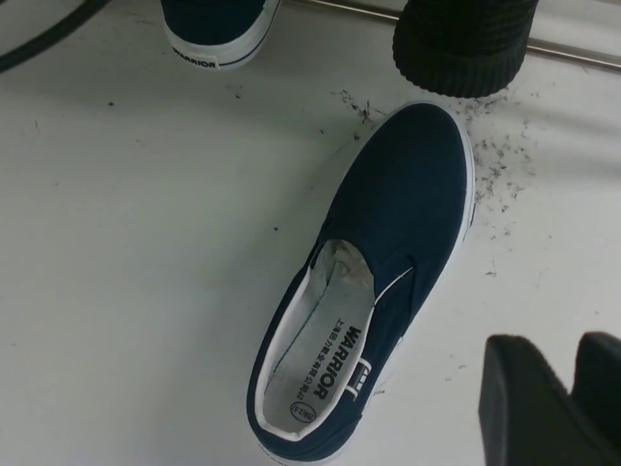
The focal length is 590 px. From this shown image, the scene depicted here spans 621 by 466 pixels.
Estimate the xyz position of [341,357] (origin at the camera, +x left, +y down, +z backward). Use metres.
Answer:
(-0.020, 0.083, -0.387)

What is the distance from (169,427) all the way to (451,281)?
0.222 m

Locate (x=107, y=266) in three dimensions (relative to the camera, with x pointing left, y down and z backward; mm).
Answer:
(153, 25, -444)

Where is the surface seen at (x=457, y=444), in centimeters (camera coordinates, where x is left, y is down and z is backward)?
(-9.6, 13.9, -38.3)

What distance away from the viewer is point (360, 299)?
40.3cm

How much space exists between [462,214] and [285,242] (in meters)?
0.131

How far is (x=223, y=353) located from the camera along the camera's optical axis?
0.413 metres

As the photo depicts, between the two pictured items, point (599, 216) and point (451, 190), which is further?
point (599, 216)

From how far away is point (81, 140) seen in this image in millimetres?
493

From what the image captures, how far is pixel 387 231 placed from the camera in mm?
366

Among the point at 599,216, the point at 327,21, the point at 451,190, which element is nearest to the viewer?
the point at 451,190

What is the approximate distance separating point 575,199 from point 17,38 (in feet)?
1.646

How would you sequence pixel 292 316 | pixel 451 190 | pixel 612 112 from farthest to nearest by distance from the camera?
pixel 612 112, pixel 451 190, pixel 292 316

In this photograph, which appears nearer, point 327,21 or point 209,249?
point 209,249

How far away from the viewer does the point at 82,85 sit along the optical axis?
0.517 meters

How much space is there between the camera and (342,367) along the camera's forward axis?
0.383 meters

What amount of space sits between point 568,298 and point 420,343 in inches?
4.40

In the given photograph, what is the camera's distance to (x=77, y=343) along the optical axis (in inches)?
16.55

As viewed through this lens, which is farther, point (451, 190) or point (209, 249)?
point (209, 249)

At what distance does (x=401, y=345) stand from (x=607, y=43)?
323mm

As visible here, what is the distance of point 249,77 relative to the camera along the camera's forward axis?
0.511m

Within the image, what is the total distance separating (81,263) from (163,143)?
0.384 ft

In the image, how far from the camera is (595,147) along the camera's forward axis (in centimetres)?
46.6
